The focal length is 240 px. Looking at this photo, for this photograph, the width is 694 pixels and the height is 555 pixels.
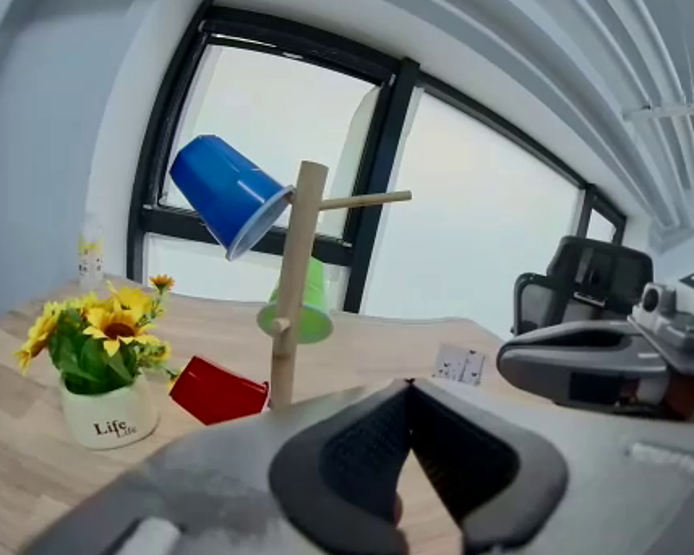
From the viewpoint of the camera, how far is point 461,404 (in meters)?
0.077

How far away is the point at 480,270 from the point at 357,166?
877 millimetres

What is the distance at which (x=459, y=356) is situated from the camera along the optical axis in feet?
1.264

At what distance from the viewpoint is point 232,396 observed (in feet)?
0.693

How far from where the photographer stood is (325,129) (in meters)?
0.938

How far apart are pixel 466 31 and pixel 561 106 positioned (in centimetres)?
62.5

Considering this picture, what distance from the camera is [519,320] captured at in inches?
29.19

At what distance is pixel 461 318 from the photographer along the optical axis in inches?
36.38

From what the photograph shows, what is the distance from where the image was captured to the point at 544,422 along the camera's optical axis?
2.19 inches

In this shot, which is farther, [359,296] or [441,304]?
[441,304]

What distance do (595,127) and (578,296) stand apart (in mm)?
1188

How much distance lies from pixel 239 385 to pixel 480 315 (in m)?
1.427

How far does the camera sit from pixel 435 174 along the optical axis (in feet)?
3.461

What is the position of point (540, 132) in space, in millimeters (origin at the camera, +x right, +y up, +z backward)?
(1023, 796, -924)

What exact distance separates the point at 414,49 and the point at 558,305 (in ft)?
3.683

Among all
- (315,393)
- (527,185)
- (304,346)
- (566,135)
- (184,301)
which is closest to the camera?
(315,393)

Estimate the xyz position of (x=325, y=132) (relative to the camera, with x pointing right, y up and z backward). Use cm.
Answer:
(-11.3, 60.5, -94.3)

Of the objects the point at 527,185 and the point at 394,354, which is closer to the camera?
the point at 394,354

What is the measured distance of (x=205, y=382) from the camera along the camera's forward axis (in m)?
0.208

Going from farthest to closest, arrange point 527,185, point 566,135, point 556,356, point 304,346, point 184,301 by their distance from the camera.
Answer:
point 527,185 → point 566,135 → point 184,301 → point 304,346 → point 556,356

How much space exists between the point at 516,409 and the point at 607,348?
0.326ft

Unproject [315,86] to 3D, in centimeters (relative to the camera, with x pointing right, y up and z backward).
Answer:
(-16.7, 78.1, -86.4)
